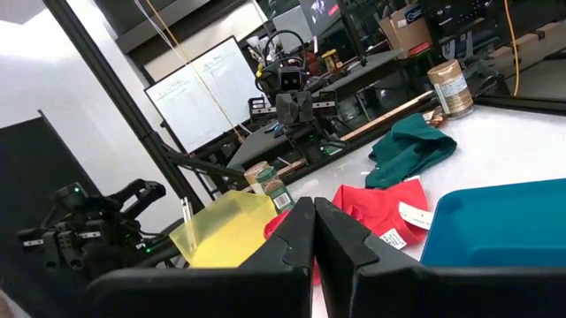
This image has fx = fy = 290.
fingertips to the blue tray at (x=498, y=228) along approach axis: 14.5 centimetres.
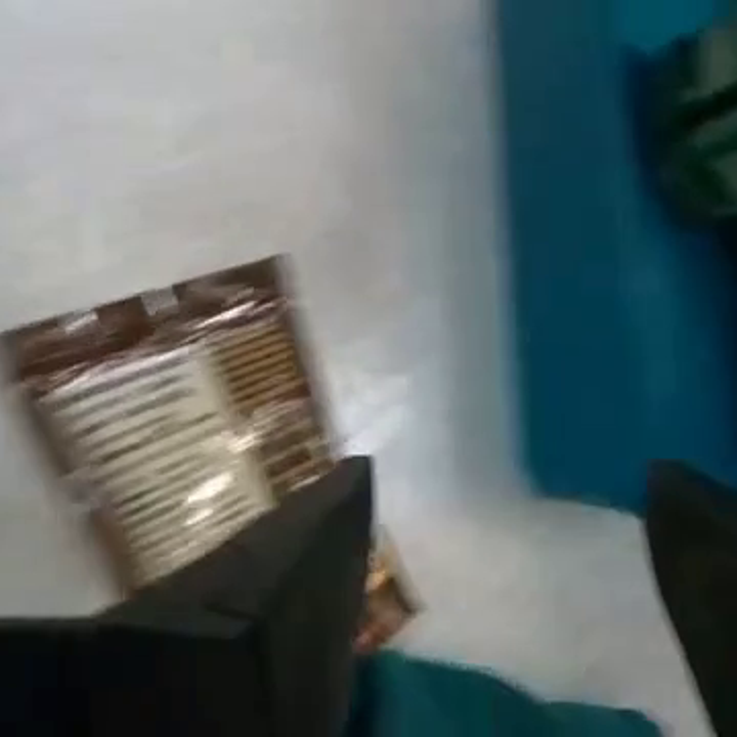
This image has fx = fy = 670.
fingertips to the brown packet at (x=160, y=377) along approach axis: 7.4 centimetres.
